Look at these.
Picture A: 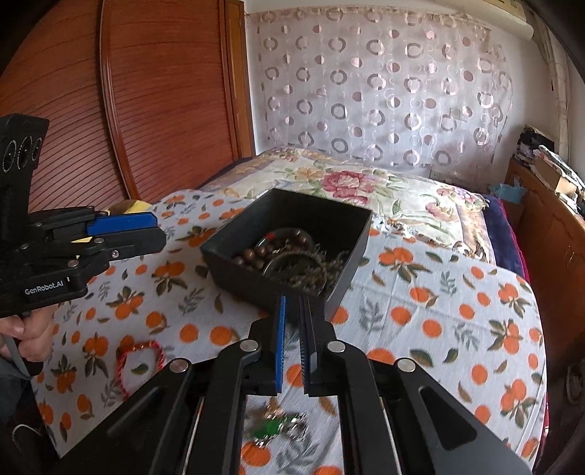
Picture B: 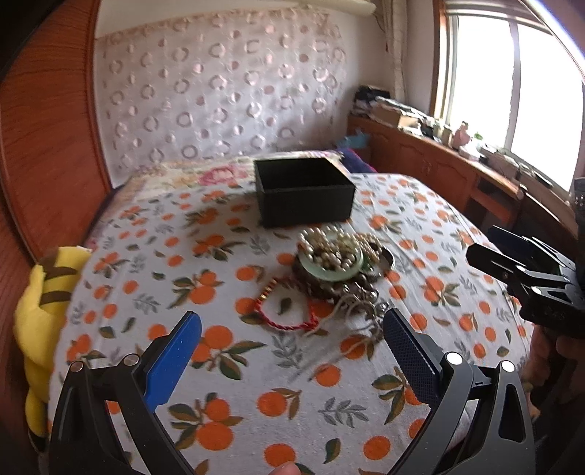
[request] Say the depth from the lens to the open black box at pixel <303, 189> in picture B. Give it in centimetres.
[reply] around 27.3 cm
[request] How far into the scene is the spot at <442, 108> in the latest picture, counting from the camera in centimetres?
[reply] around 139.7 cm
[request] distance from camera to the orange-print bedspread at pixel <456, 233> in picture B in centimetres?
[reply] around 31.8 cm
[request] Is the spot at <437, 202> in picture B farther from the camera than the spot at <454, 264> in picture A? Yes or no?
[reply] yes
